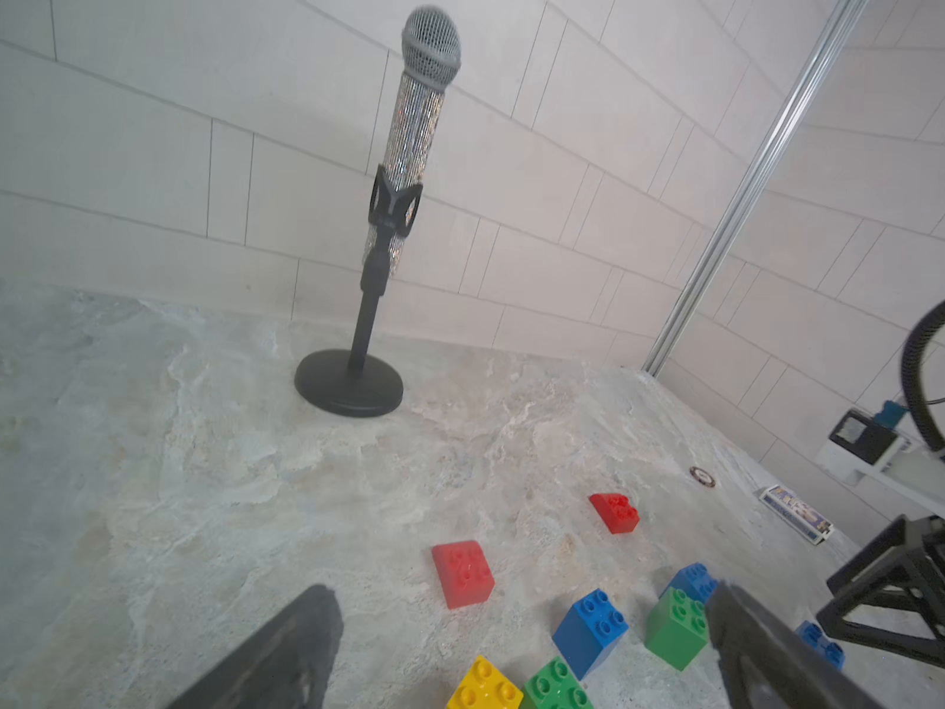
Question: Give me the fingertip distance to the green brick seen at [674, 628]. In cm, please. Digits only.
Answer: 25.6

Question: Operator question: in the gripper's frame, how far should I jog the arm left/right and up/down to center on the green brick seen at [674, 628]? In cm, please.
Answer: right: 10.9 and down: 20.0

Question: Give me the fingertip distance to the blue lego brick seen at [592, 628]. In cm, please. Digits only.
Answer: 20.4

